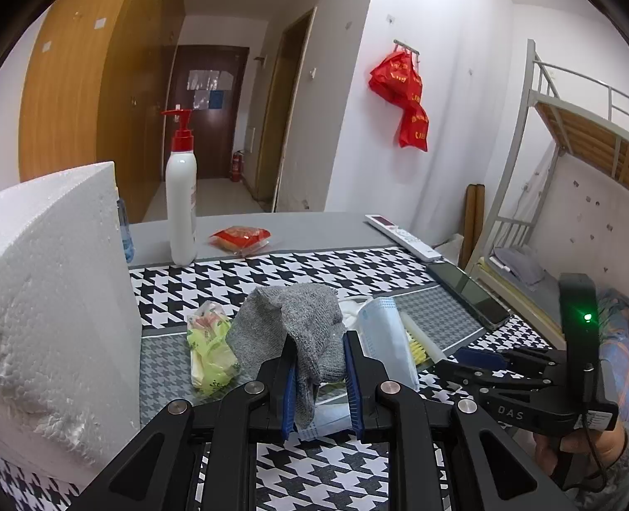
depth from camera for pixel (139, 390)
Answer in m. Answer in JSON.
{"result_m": 0.151}
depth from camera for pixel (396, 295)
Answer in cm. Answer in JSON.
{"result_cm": 33.5}
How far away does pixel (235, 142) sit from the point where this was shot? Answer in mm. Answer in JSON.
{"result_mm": 3375}
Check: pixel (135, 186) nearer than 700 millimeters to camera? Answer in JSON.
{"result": false}
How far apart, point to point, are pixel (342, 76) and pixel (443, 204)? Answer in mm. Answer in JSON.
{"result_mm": 1268}
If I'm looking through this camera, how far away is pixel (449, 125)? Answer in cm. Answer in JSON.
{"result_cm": 148.3}
